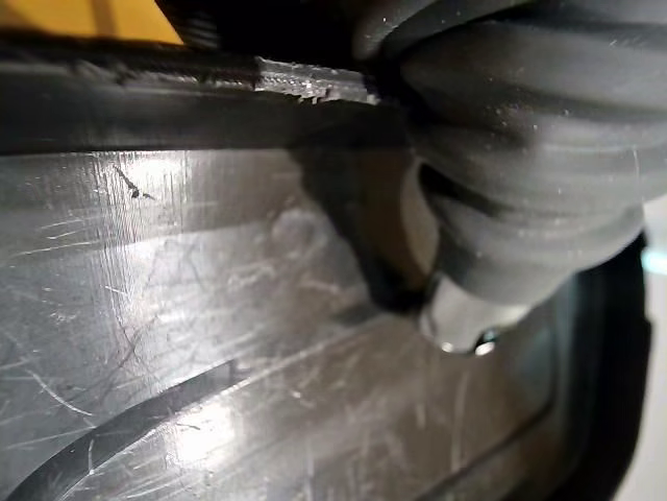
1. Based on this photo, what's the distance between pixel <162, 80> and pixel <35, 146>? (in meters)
They're about 0.056m apart.
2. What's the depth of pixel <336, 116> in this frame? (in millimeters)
Depth: 93mm.
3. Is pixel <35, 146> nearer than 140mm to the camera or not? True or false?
true
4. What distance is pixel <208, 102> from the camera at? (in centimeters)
Close to 7.5cm.
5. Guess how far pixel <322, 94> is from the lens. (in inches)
Around 3.1in.
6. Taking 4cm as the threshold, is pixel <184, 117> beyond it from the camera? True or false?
true
